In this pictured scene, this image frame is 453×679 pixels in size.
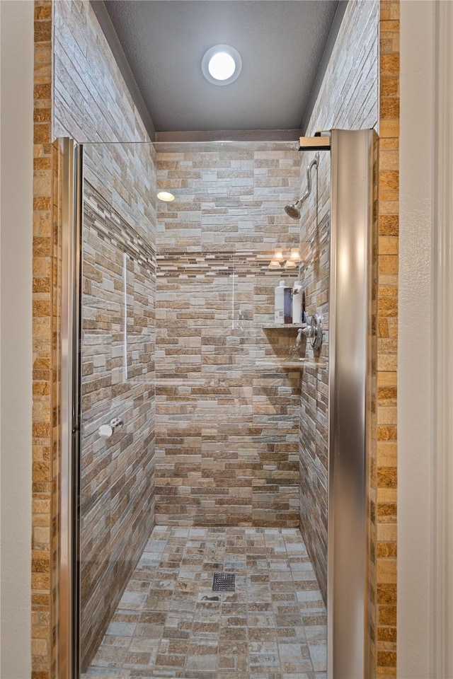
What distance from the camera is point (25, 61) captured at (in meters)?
1.18

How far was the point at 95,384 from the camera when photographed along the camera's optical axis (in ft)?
4.37

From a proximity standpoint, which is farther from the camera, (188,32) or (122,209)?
(188,32)

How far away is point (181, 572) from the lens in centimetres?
135

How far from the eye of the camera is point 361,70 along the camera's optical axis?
4.36 ft

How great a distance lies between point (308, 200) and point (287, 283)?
0.27 metres

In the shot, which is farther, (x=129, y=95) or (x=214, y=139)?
(x=214, y=139)

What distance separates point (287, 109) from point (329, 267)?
1.58m

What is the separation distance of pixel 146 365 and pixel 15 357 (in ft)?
1.32

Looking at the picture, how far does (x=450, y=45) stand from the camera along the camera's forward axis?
1087 mm

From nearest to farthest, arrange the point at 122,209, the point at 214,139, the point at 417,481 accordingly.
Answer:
the point at 417,481, the point at 122,209, the point at 214,139

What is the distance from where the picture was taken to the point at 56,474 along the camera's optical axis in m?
1.23

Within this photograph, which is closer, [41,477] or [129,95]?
[41,477]

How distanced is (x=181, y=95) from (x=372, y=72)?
1346 mm

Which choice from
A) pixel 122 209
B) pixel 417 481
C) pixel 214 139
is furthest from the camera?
pixel 214 139

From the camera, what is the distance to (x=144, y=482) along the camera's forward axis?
1.39 meters

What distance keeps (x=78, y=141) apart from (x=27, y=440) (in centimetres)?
99

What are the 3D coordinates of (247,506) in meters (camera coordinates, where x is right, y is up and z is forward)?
(0.07, -0.56, 1.37)

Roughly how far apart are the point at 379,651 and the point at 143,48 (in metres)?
2.50

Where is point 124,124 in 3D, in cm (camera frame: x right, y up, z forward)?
(-49, 104, 195)

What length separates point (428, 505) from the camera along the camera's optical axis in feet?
3.78

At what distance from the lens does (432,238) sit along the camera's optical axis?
1.14m

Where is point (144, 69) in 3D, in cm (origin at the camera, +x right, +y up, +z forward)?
(-41, 135, 203)
